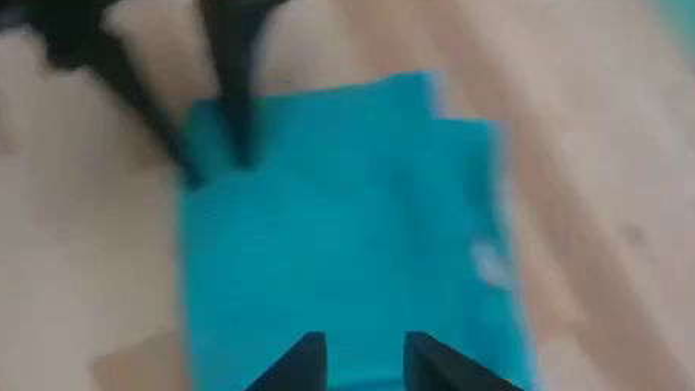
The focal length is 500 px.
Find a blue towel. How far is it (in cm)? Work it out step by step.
Pixel: (334, 239)
Edge pixels: (181, 275), (503, 231)
Size in the image = √((503 - 181)² + (275 - 231)²) = 325 px
Actual size ≈ 15.9 cm
Distance = focal length × actual size / size in the image = 500 × 15.9 / 325 = 24.5 cm
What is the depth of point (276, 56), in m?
0.27
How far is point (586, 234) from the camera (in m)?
0.27
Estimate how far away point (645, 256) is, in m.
0.27
